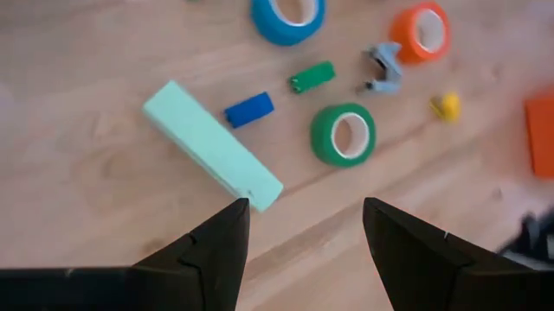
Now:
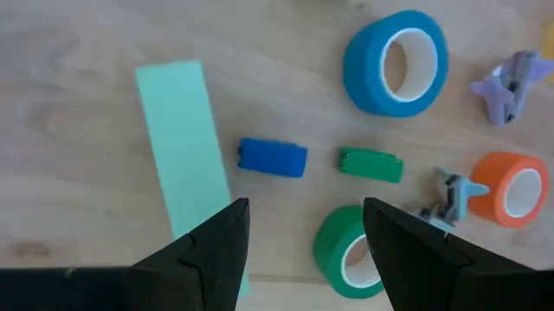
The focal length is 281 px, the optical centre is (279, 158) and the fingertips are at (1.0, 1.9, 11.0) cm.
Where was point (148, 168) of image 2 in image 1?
[185, 164]
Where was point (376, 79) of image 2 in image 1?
[280, 21]
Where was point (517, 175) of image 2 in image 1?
[417, 21]
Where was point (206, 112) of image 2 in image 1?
[198, 108]
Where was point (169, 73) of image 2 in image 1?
[163, 95]
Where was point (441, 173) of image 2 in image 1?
[365, 52]
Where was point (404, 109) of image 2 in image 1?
[312, 27]
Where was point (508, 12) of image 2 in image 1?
out of view
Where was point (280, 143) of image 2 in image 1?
[247, 100]
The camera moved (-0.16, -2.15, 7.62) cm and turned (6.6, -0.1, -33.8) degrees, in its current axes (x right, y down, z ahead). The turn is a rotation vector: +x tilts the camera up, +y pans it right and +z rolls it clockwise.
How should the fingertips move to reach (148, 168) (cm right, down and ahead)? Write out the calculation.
Same point in image 1: (185, 164)
Lens distortion: small
Without the rotation = (185, 164) rotated by (-6.6, 0.1, 33.8) degrees = (189, 141)
Disparity in x = 189 - 148 = 41 px
Pixels from centre = 189 - 279 = -90 px
Depth = (focal length * move right - pixels from centre * move ahead) / disparity = (281 * (-0.16) - (-90) * 7.62) / 41 = (-44.96 - (-685.8)) / 41 = 640.84 / 41 = 15.6 cm
Right of the camera = (x - centre x) * depth / focal length = (148 - 279) * 15.6 / 281 = -7.3 cm
Down from the camera = (y - centre y) * depth / focal length = (168 - 158) * 15.6 / 281 = 0.6 cm
Offset = (right, down, depth) - fingertips = (-7.3, 0.6, 15.6) - (1.0, 1.9, 11.0) = (-8.3, -1.3, 4.6) cm
Between the fingers? no
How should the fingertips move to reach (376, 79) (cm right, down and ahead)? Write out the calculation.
Same point in image 1: (280, 21)
Lens distortion: small
Without the rotation = (280, 21) rotated by (-6.6, 0.1, 33.8) degrees = (344, 80)
Disparity in x = 344 - 376 = -32 px
Pixels from centre = 344 - 279 = 65 px
Depth = (focal length * move right - pixels from centre * move ahead) / disparity = (281 * (-0.16) - 65 * 7.62) / (-32) = (-44.96 - 495.3) / (-32) = -540.26 / (-32) = 16.9 cm
Right of the camera = (x - centre x) * depth / focal length = (376 - 279) * 16.9 / 281 = 5.8 cm
Down from the camera = (y - centre y) * depth / focal length = (79 - 158) * 16.9 / 281 = -4.8 cm
Offset = (right, down, depth) - fingertips = (5.8, -4.8, 16.9) - (1.0, 1.9, 11.0) = (4.8, -6.7, 5.9) cm
Between the fingers? no
